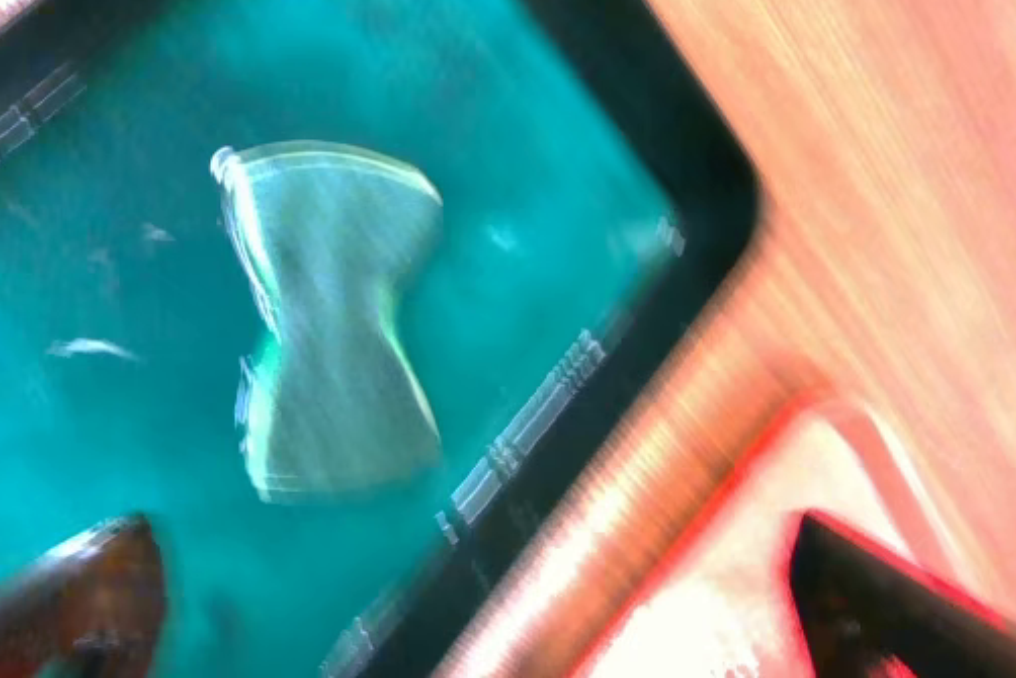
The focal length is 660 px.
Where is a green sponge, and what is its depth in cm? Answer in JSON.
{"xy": [328, 205], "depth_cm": 17.1}
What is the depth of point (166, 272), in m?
0.181
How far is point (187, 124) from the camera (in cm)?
18.1
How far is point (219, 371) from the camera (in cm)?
18.9
